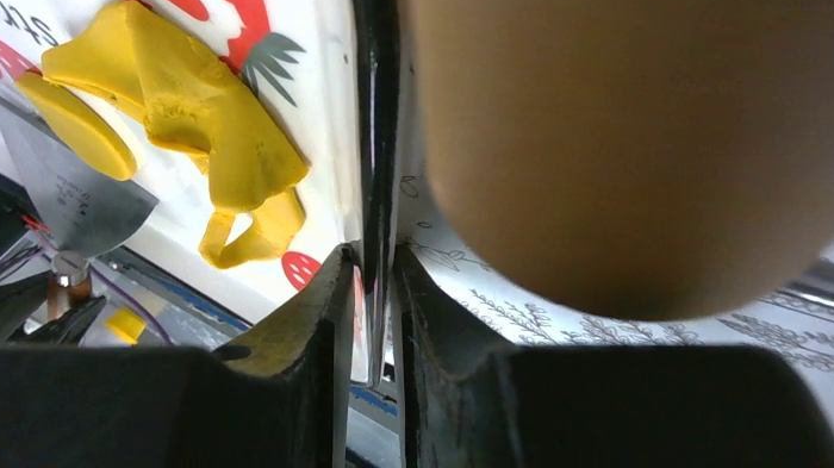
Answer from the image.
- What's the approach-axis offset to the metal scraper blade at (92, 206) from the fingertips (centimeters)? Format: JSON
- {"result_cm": 6.9}
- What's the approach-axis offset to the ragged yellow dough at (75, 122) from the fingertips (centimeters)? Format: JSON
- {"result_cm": 5.0}
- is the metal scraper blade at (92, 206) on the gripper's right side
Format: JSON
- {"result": false}
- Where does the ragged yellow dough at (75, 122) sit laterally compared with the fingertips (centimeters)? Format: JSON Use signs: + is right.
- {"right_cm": -10.4}
